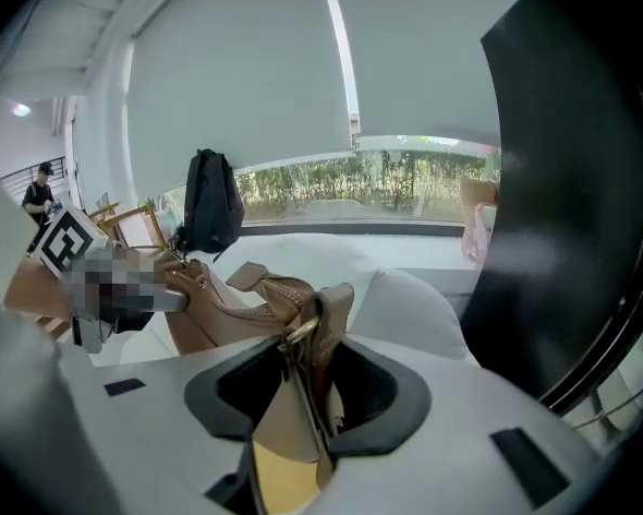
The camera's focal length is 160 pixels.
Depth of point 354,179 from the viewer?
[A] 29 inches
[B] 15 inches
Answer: [A]
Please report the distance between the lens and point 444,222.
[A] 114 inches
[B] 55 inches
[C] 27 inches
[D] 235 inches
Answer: [C]
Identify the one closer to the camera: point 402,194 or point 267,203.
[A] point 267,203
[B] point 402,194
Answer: [B]
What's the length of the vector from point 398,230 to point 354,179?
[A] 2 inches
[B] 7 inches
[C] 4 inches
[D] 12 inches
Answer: [D]
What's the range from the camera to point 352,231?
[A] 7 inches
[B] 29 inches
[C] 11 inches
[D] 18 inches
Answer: [B]
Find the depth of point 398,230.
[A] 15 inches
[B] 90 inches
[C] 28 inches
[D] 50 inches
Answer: [C]
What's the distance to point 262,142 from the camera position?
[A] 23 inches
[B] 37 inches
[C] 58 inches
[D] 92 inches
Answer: [A]
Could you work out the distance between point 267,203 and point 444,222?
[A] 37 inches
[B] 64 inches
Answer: [A]
